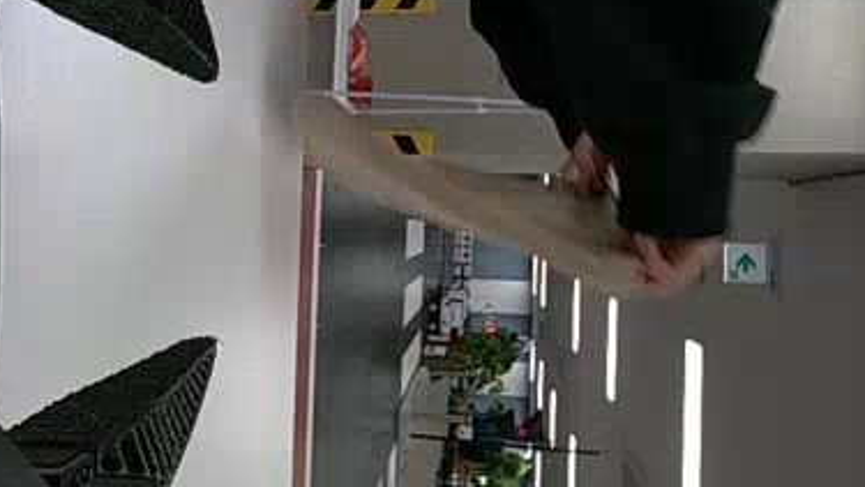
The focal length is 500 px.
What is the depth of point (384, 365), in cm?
543.4
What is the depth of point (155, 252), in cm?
36.9
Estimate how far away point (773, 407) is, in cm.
278.3
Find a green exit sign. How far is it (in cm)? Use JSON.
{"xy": [748, 264], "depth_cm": 281.8}
